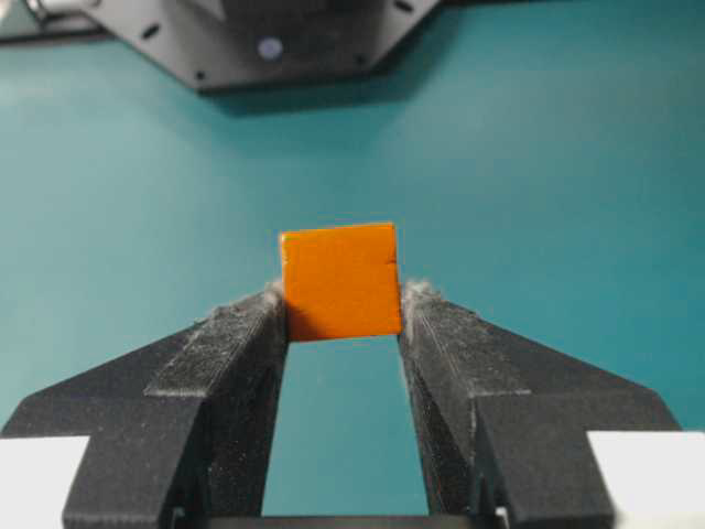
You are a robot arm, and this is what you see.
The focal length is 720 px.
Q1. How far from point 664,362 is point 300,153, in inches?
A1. 7.1

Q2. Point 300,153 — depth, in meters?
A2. 0.334

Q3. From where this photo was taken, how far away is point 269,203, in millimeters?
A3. 323

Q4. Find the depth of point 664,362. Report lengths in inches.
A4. 11.3

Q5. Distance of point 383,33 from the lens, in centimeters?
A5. 33.4

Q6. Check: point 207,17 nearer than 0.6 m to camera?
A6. Yes.

